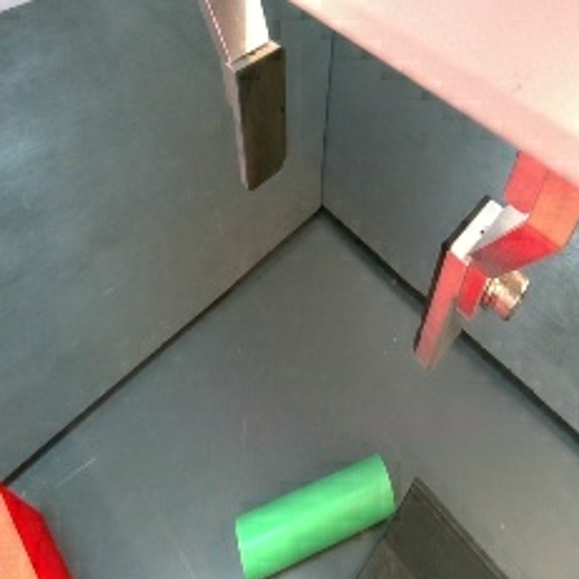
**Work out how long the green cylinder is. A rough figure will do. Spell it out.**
ten centimetres

